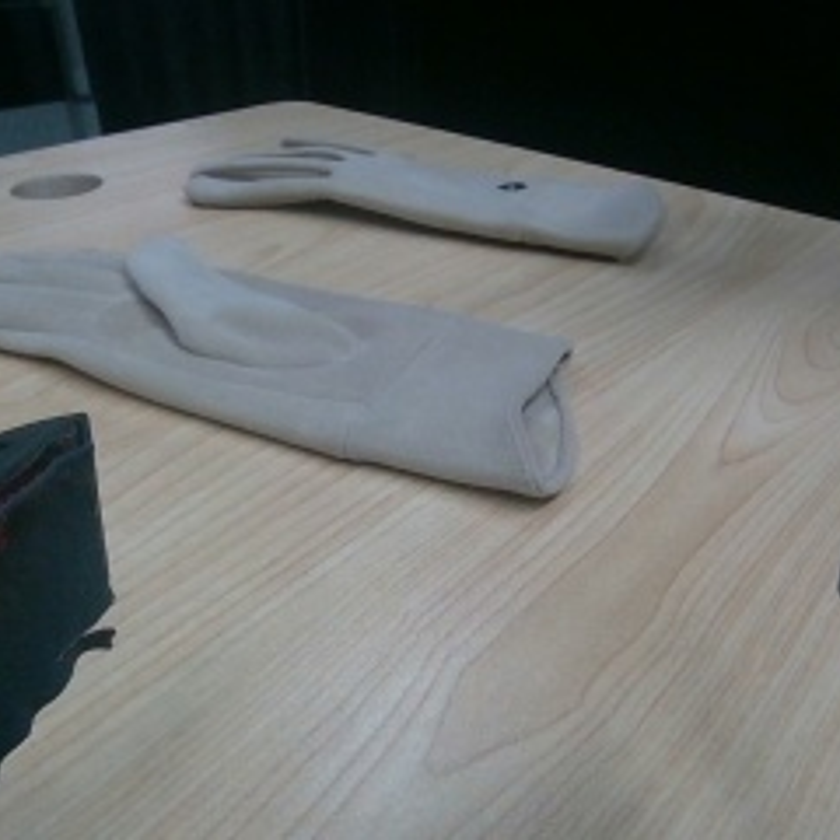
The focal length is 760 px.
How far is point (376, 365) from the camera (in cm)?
26.6
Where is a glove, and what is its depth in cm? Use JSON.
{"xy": [575, 218], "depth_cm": 35.2}
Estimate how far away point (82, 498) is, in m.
0.087
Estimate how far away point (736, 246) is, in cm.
36.0
